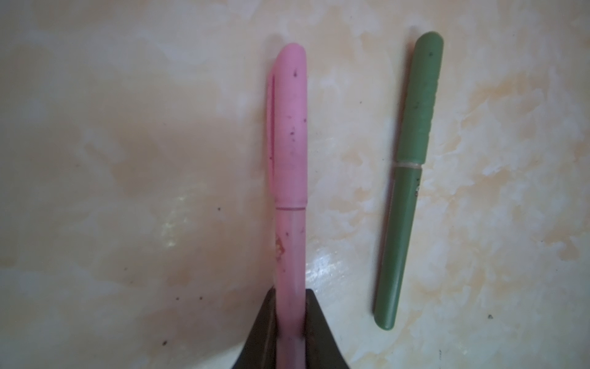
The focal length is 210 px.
Query: Which side of the dark green pen at (425, 69) needs a block so the pink pen at (287, 77) can't slide sideways into it, left or right, from the camera's view?
Result: left
Query: Moving from the pink pen at (287, 77) to the dark green pen at (425, 69), does the horizontal pixel coordinate increase?
Result: yes
